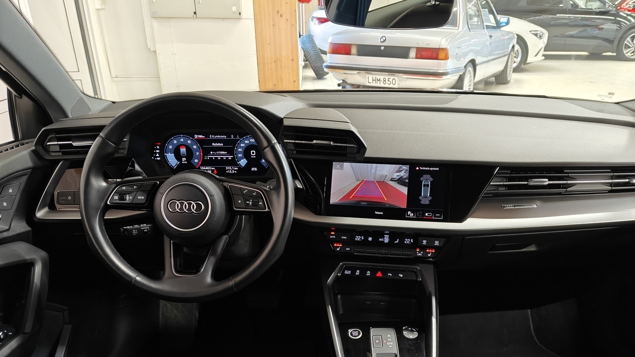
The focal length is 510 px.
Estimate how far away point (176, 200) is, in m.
0.883
